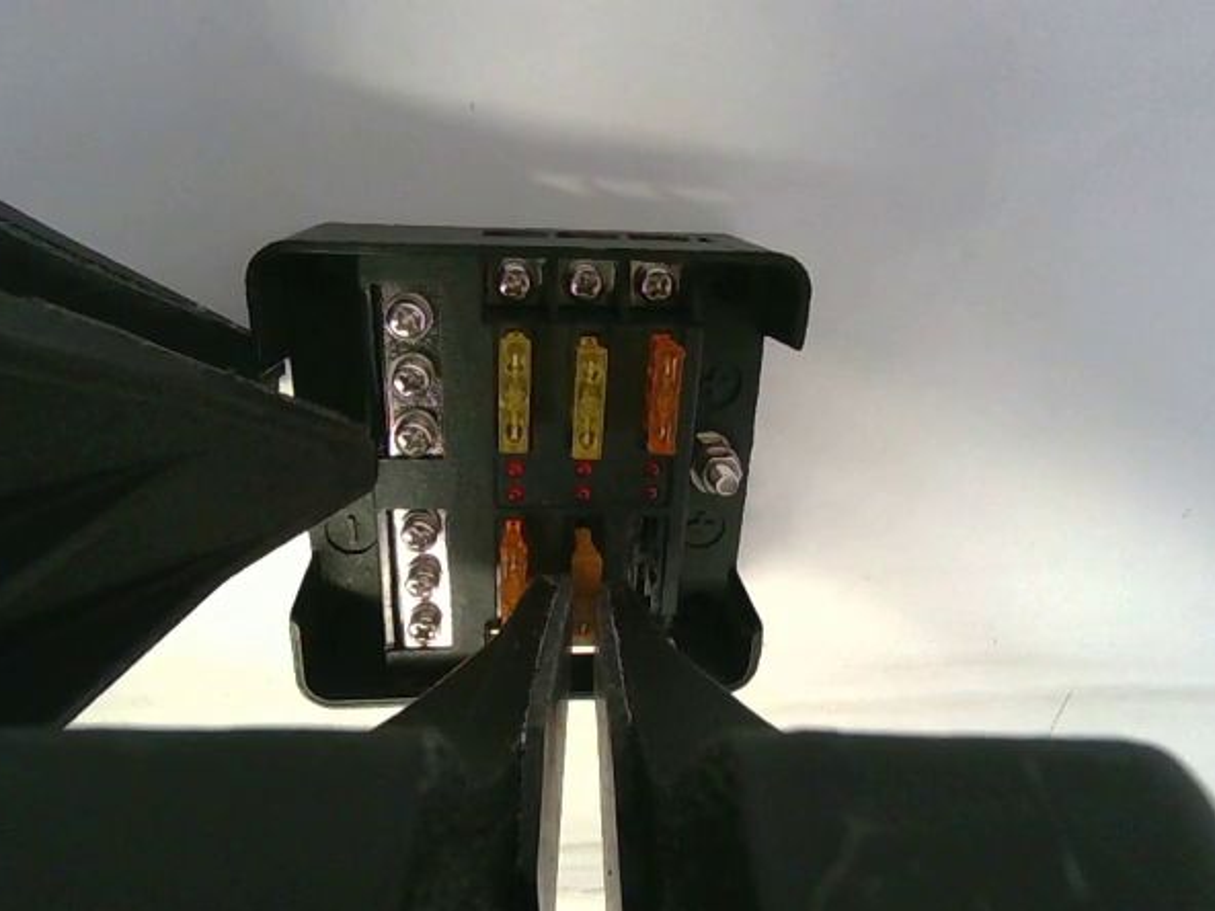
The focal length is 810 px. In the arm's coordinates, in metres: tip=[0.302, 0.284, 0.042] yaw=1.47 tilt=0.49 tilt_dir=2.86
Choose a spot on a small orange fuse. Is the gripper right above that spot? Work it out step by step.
Small orange fuse: pixel (588, 559)
Where the gripper would land: (566, 594)
Offset right in the image ≈ 0.004 m
Offset up in the image ≈ 0.006 m
Image right, in the arm's axes = (cos(yaw), sin(yaw)) = (cos(1.47), sin(1.47)) = (0.101, 0.995)
Image up, in the arm's axes = (-sin(yaw), cos(yaw)) = (-0.995, 0.101)
Move = offset right * image right + offset up * image up = 0.004 * (0.101, 0.995) + 0.006 * (-0.995, 0.101) = (-0.006, 0.005) m
Goal = tip + move = (0.302, 0.284) + (-0.006, 0.005) = (0.296, 0.289) m
Distance to move = sqrt((-0.006)^2 + 0.005^2) = 0.008 m
Lined up (within 0.02 m)? 0.008 < 0.02, so yes
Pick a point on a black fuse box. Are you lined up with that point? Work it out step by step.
Black fuse box: pixel (551, 308)
Where the gripper would land: (566, 594)
Offset right in the image ≈ -0.001 m
Offset up in the image ≈ 0.052 m
Image right, in the arm's axes = (cos(yaw), sin(yaw)) = (cos(1.47), sin(1.47)) = (0.101, 0.995)
Image up, in the arm's axes = (-sin(yaw), cos(yaw)) = (-0.995, 0.101)
Move = offset right * image right + offset up * image up = -0.001 * (0.101, 0.995) + 0.052 * (-0.995, 0.101) = (-0.052, 0.004) m
Goal = tip + move = (0.302, 0.284) + (-0.052, 0.004) = (0.250, 0.288) m
Distance to move = sqrt((-0.052)^2 + 0.004^2) = 0.052 m
Lined up (within 0.02 m)? 0.052 >= 0.02, so no
